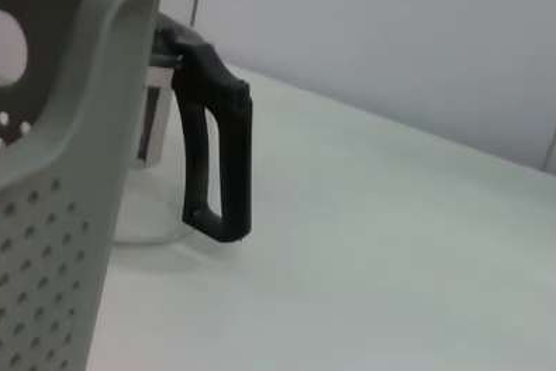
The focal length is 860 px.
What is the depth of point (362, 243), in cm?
58.5
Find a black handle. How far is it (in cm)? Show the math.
Pixel: (204, 85)
Opposite edges: (201, 37), (228, 242)
Span in the image = √((228 - 201)² + (242 - 37)²) = 207 px
Real span ≈ 11.3 cm
Distance from the camera = focal length · real span / span in the image = 860 · 11.3 / 207 = 46.9 cm
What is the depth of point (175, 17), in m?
0.90
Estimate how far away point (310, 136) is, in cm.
75.5
